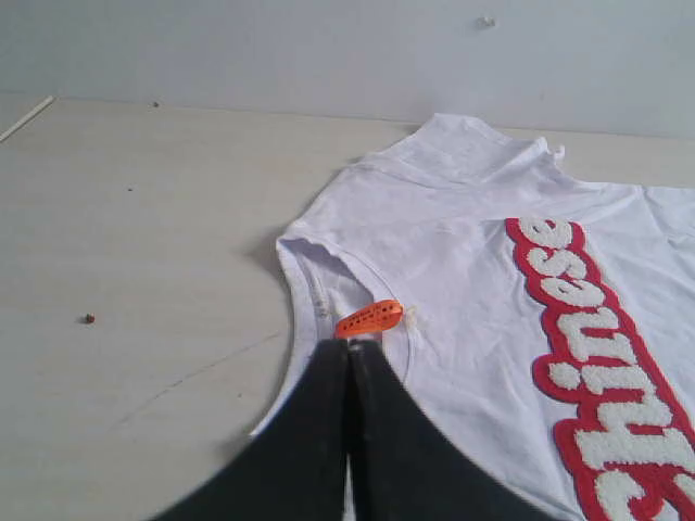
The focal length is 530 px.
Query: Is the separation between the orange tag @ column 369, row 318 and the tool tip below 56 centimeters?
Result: Yes.
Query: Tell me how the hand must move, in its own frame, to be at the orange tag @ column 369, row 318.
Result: Right by 1.4 centimeters, down by 10.4 centimeters, forward by 21.2 centimeters.
